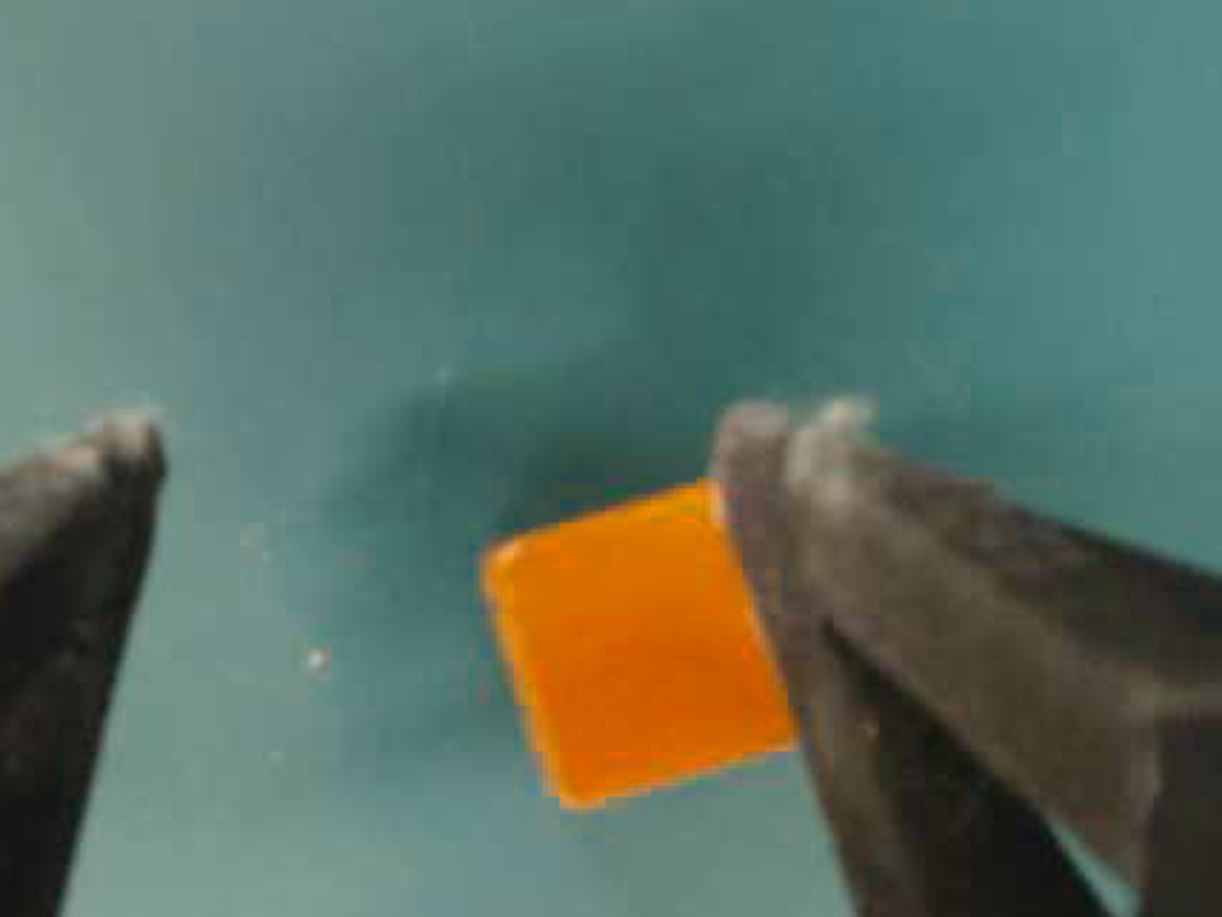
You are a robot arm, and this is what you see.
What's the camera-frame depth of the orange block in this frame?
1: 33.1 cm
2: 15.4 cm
2
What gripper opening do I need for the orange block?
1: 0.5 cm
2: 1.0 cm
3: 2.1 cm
3
